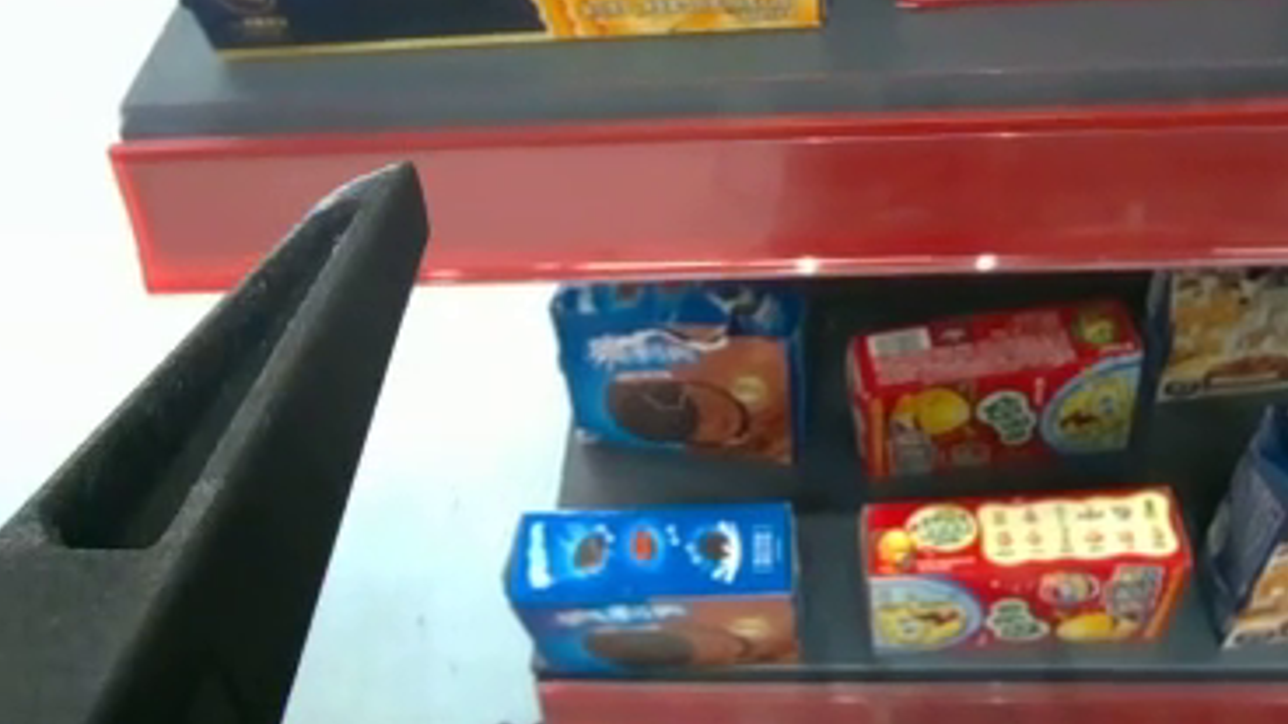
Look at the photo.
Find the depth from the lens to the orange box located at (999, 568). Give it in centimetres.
53 centimetres
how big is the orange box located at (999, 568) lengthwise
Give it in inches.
6 inches
